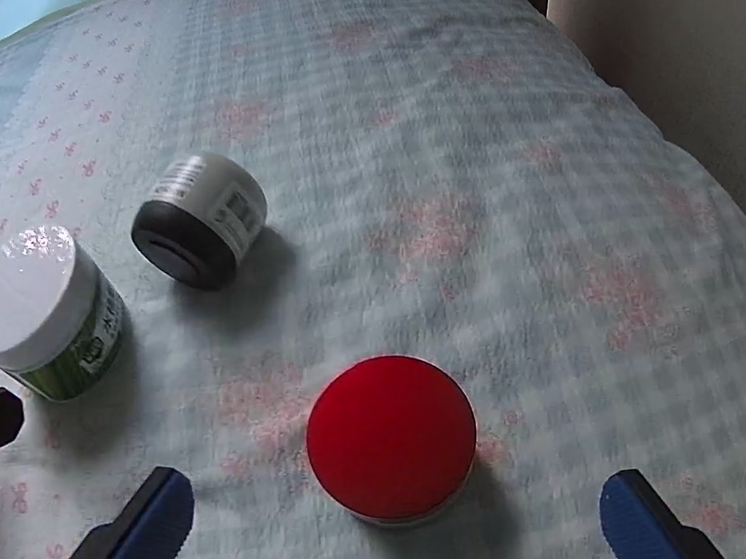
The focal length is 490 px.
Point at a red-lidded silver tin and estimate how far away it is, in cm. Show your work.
Position in the image: (391, 439)
Endpoints: (332, 499), (452, 378)
Apparent size = √((452 − 332)² + (499 − 378)²) = 170 px
Real size ≈ 5.2 cm
Depth = focal length × real size / apparent size = 490 × 5.2 / 170 = 15.0 cm
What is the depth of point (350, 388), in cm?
15.2
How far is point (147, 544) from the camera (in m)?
0.08
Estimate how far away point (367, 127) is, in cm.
26.7
